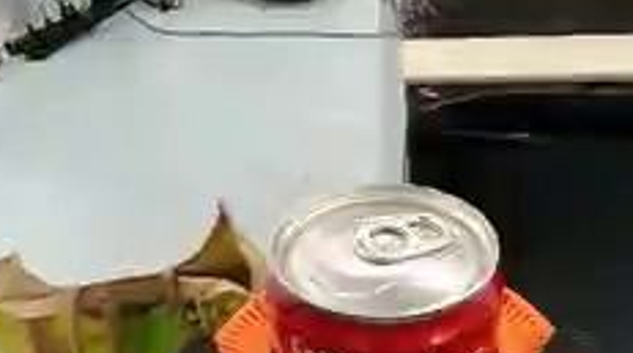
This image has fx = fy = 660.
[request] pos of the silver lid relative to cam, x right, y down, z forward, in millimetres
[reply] (-1, 13, 164)
